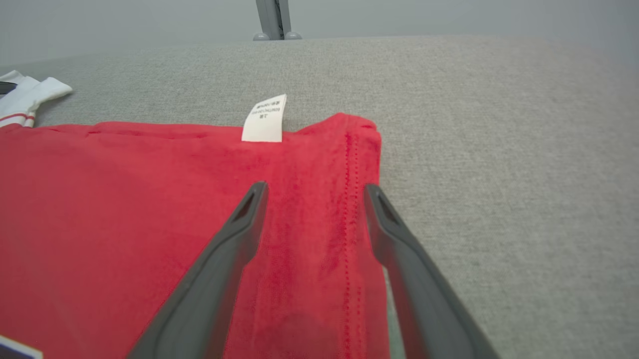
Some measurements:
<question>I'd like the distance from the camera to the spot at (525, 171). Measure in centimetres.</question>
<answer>14.3 centimetres.</answer>
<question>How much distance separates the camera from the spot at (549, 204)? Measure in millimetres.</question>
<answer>130 millimetres.</answer>
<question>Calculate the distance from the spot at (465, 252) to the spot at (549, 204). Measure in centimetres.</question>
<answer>6.2 centimetres.</answer>
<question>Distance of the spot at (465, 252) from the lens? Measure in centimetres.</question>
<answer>11.7 centimetres.</answer>
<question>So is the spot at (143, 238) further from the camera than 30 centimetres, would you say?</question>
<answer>No.</answer>
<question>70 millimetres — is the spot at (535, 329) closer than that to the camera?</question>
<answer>No.</answer>
